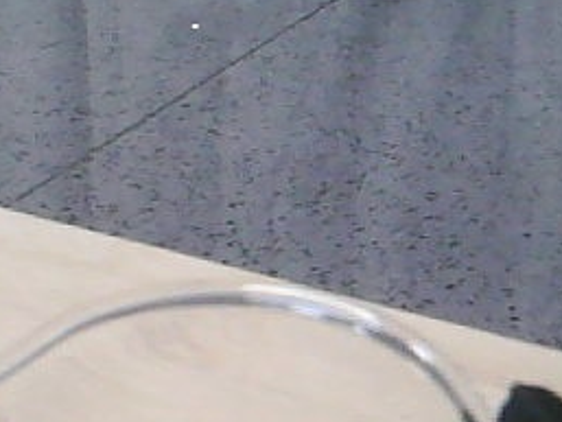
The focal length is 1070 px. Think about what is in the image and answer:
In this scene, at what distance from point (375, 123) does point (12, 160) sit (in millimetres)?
118

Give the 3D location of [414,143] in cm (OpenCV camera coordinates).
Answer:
(4.2, -2.1, 33.9)

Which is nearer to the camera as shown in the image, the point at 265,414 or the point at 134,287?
the point at 265,414

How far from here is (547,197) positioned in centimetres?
30.5

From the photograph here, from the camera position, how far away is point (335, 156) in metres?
0.330

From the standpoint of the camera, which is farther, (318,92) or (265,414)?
(318,92)

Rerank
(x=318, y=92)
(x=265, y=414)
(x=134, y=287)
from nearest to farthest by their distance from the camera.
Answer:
(x=265, y=414), (x=134, y=287), (x=318, y=92)

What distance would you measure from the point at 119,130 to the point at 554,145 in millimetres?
138

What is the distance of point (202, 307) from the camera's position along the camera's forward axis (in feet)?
0.441

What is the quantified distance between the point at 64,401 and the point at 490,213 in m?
0.191

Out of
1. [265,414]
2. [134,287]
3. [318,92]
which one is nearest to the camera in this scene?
[265,414]

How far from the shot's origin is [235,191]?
12.13 inches

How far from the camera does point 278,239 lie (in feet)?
0.929

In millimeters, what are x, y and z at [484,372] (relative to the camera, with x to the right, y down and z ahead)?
(37, 30, 201)

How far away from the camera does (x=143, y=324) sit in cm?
12.8

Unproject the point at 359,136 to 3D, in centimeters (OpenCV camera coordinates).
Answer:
(2.5, -2.4, 34.4)

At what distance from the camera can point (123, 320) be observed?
125 millimetres

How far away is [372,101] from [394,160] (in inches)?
1.94

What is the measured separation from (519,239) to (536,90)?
111mm

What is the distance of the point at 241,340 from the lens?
163 millimetres

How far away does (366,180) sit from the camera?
1.031 feet
